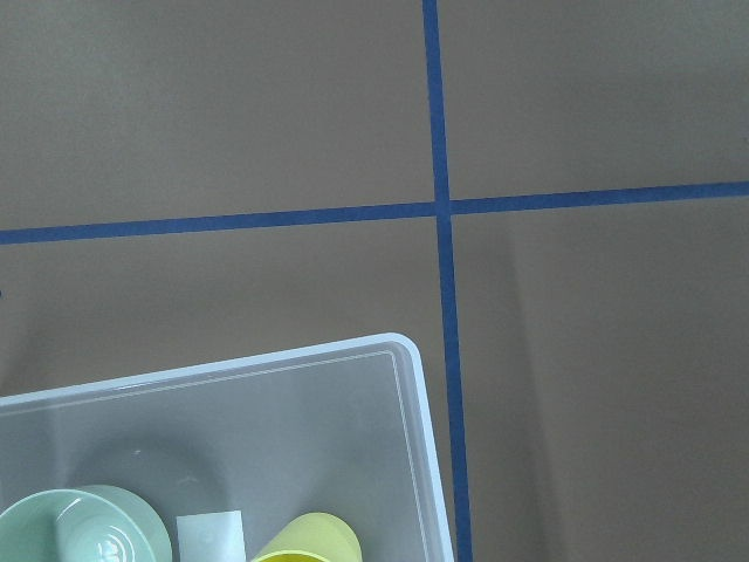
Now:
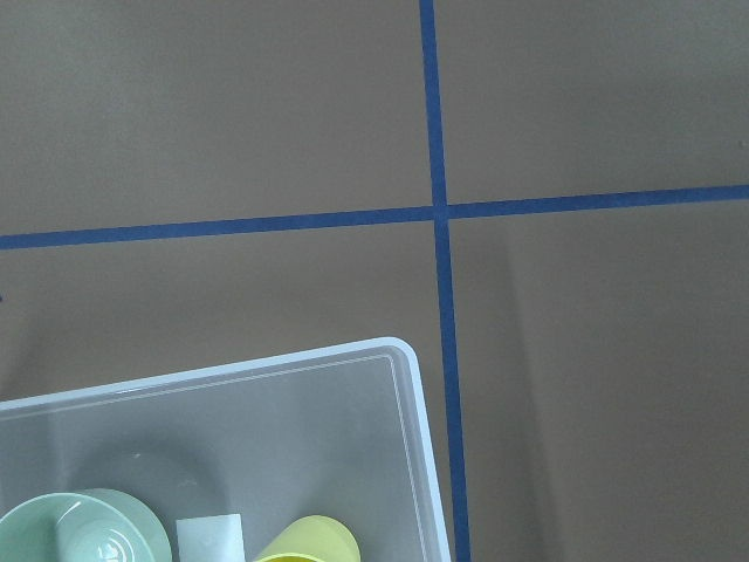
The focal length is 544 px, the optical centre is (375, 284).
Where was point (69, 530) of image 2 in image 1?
[69, 527]
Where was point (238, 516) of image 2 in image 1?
[238, 513]
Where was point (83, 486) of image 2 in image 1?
[83, 482]
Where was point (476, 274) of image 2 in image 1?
[479, 270]
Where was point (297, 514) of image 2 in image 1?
[298, 511]
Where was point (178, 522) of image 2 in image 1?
[178, 519]
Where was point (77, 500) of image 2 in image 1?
[77, 497]
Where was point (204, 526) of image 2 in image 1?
[204, 523]
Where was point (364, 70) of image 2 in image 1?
[367, 65]
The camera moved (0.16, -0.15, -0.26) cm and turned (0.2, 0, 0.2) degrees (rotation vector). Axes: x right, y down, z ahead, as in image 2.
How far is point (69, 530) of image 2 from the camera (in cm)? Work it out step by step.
Same point in image 1: (69, 527)
Lens distortion: small
Without the rotation = (69, 527) rotated by (-0.2, 0, -0.2) degrees = (69, 530)
Parallax in x = 69 − 69 = 0 px, too small to triangulate
Estimated depth ≈ 37.5 cm
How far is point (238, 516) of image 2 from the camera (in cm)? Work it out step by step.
Same point in image 1: (238, 513)
Lens distortion: small
Without the rotation = (238, 513) rotated by (-0.2, 0, -0.2) degrees = (239, 516)
Parallax in x = 239 − 238 = 1 px, too small to triangulate
Estimated depth ≈ 37.1 cm
